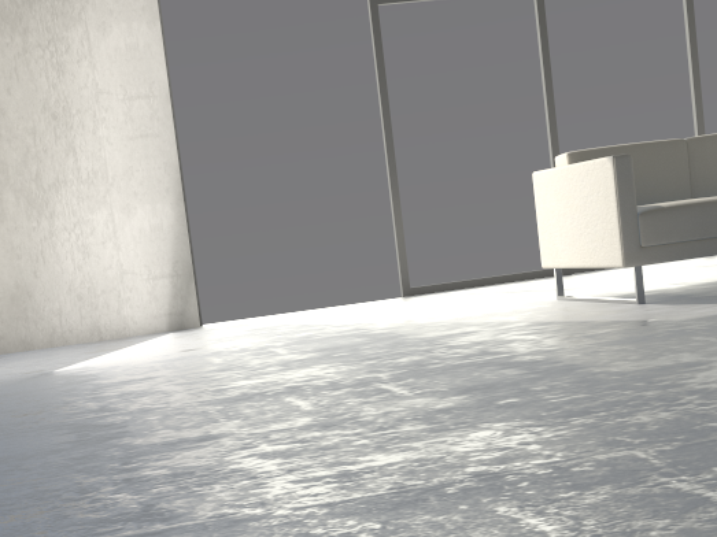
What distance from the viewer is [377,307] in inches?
263

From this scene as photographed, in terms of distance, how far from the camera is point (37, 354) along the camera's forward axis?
6236 millimetres

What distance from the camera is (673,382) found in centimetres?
277

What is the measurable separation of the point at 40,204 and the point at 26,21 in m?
0.99

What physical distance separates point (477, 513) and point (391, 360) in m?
2.16

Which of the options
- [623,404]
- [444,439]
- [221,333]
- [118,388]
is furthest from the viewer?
[221,333]

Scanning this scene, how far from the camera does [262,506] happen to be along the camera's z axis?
195 centimetres

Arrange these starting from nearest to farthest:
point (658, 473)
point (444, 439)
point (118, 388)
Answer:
point (658, 473)
point (444, 439)
point (118, 388)

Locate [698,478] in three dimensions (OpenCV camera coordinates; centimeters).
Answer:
(50, 31, 182)

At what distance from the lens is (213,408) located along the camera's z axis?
323 cm

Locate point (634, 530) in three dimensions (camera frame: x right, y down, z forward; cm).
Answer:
(35, 34, 157)

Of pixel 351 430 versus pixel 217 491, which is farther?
pixel 351 430

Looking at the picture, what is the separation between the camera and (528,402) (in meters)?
2.73

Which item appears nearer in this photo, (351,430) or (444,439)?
(444,439)

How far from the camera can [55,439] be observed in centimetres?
300

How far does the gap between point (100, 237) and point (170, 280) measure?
45cm

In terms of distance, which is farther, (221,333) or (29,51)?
(29,51)

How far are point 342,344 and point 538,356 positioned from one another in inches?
50.3

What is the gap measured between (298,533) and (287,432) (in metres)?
0.95

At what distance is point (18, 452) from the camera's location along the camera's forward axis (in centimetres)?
284

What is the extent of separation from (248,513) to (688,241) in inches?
135

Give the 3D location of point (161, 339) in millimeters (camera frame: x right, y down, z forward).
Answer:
(-1025, 365, 6250)

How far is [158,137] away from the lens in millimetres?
6772
